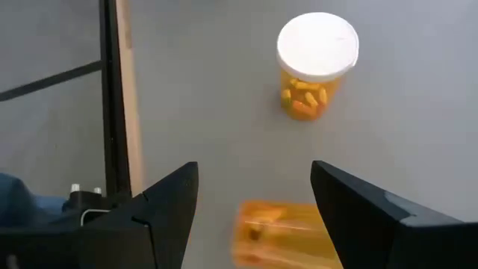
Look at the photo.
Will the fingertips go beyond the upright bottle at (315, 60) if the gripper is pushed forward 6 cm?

yes

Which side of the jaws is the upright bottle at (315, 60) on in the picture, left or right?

right

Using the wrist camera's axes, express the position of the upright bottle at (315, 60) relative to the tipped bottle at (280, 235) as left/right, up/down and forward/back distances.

right 1.7 cm; up 9.6 cm; back 0.9 cm

